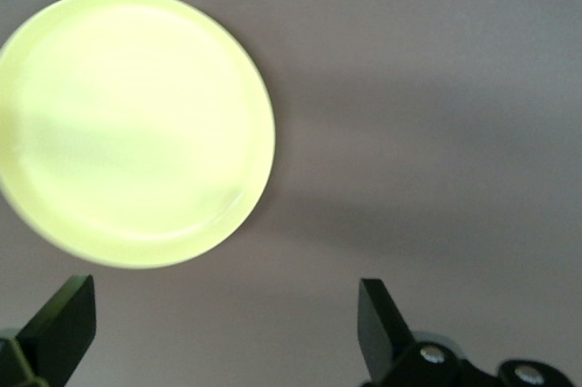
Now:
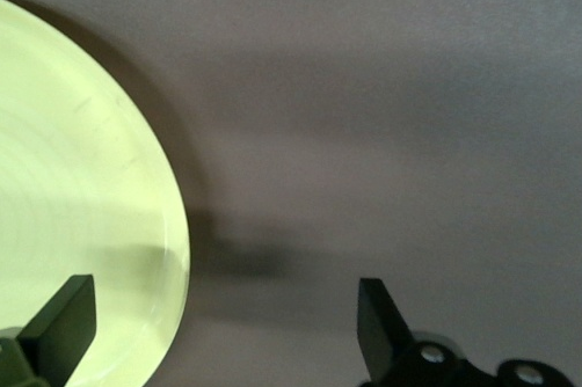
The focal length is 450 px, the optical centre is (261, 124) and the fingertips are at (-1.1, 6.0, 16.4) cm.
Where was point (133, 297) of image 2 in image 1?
[218, 204]
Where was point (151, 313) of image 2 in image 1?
[224, 214]
